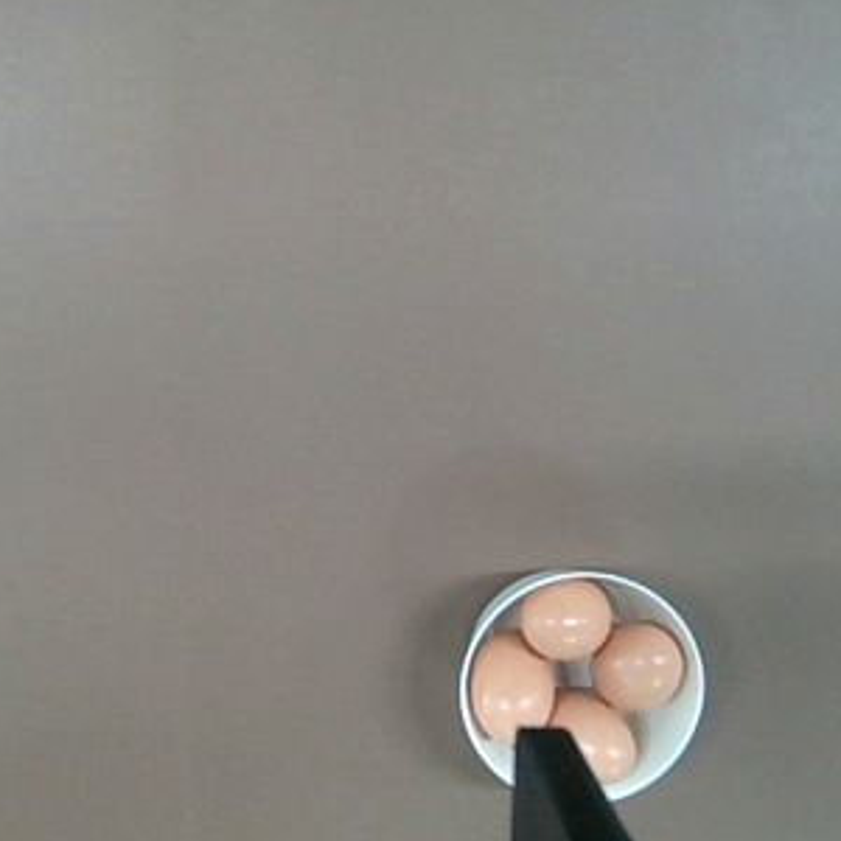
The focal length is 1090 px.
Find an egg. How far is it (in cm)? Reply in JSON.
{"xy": [640, 665], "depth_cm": 51.7}
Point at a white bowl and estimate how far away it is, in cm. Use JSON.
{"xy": [665, 730], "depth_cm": 52.5}
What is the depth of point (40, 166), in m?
0.548
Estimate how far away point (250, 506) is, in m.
0.561
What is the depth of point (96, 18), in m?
0.540
